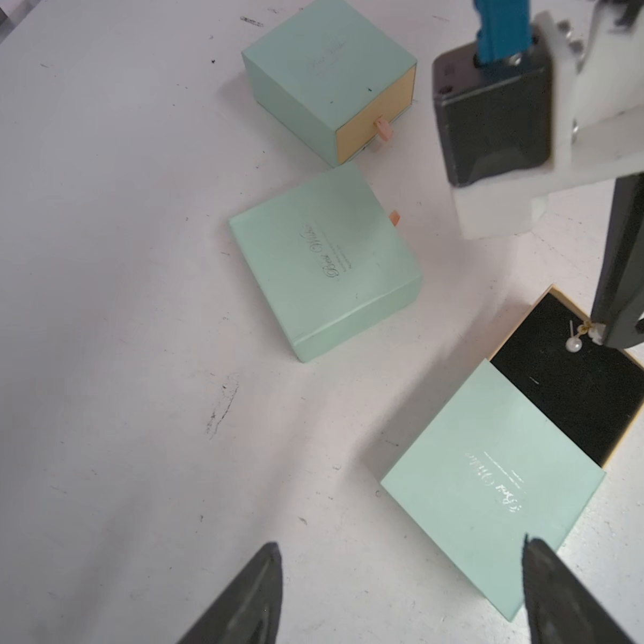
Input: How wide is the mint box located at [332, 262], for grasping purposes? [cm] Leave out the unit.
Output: 8.8
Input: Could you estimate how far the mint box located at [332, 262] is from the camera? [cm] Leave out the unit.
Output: 21.6
